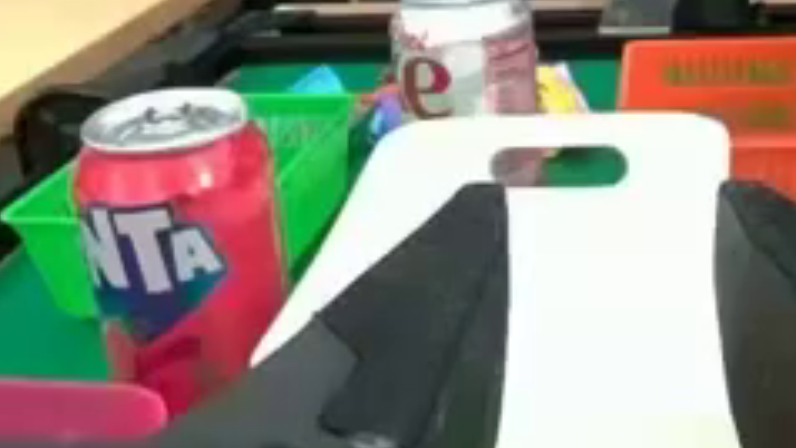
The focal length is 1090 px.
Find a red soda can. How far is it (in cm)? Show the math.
Position in the image: (172, 182)
Edge pixels: (92, 268), (275, 228)
Size in the image = √((275 − 92)² + (268 − 228)²) = 187 px
Physical size ≈ 5.9 cm
Depth = focal length × physical size ÷ size in the image = 1090 × 5.9 ÷ 187 = 34.4 cm
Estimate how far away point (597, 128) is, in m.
0.445
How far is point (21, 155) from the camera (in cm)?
69.7
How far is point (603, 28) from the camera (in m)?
0.779
